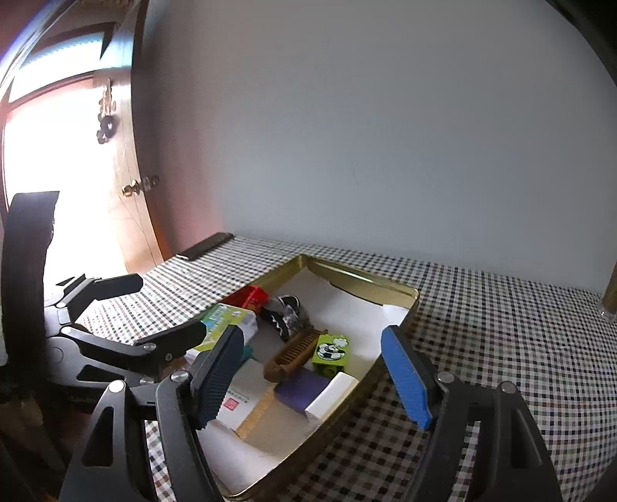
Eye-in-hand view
- What's the distance from my viewpoint to the black phone at column 206, row 243?
[1] 38.3 inches [2] 22.6 inches
- [2] 22.6 inches
- camera to the red block at column 249, row 297 longer than camera to the green cube at column 331, row 353?
[1] Yes [2] No
- [1] Yes
- Compared with the gold tin tray at column 401, row 294, is the brown comb at column 293, row 353 closer to the camera?
[1] No [2] Yes
- [2] Yes
- Guess how far pixel column 186, row 287 is from the lens.
[1] 15.8 inches [2] 5.8 inches [3] 26.1 inches [4] 9.5 inches
- [1] 15.8 inches
- Pixel column 415, row 197 further away than pixel column 182, row 114?
[1] No [2] Yes
- [1] No
- dist the brown comb at column 293, row 353 to the green cube at column 331, row 353?
[1] 2.4 inches [2] 4.3 inches [3] 1.4 inches [4] 7.5 inches
- [3] 1.4 inches
- Depth estimate for pixel column 338, row 273, please.
[1] 21.6 inches [2] 13.1 inches
- [2] 13.1 inches
